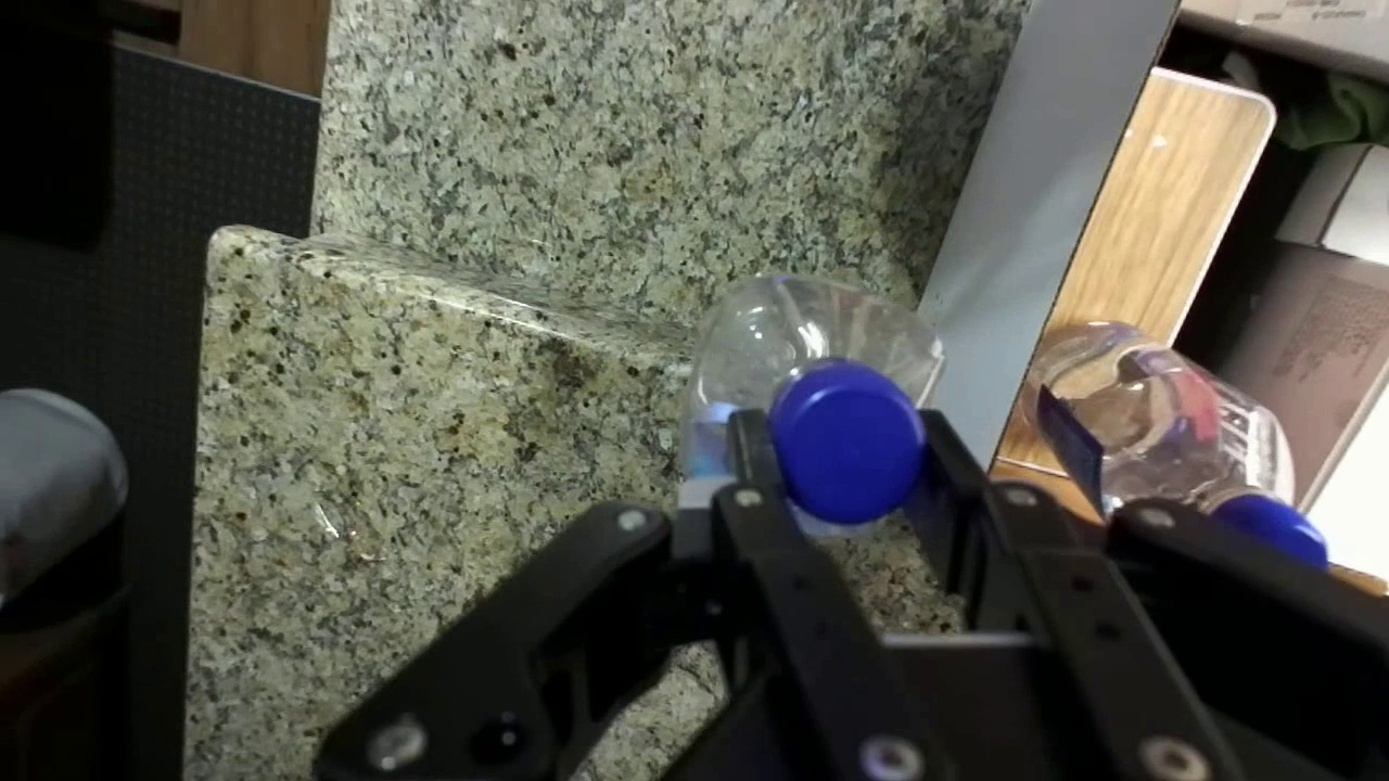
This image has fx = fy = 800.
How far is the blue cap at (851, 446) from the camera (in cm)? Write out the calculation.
Physical span ≈ 3.3 cm
Edge pixels: (826, 359), (873, 521)
Span in pixels = √((873 - 826)² + (521 - 359)²) = 169 px
Distance from the camera = focal length × physical span / span in pixels = 800 × 3.3 / 169 = 15.6 cm
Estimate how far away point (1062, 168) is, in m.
0.353
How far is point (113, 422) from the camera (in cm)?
167.5
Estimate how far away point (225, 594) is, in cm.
58.3
